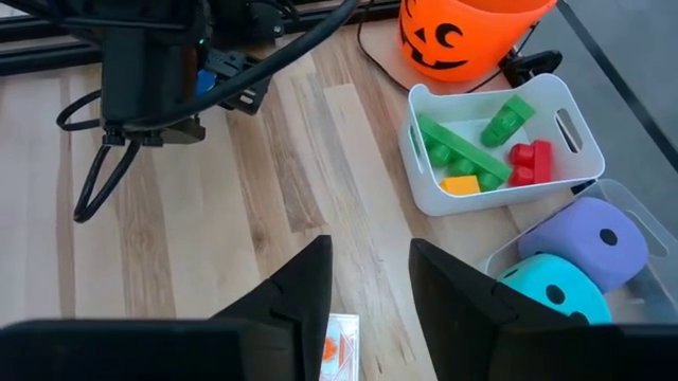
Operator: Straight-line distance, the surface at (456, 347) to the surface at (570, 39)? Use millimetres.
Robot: 2340 mm
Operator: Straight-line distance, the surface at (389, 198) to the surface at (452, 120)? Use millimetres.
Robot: 140 mm
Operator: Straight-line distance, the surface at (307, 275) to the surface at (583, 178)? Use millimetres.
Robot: 389 mm
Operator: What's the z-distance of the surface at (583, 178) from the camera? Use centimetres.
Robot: 35.9 cm
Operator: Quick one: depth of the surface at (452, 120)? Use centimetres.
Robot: 44.9 cm
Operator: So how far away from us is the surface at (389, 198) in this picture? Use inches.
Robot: 16.3 in
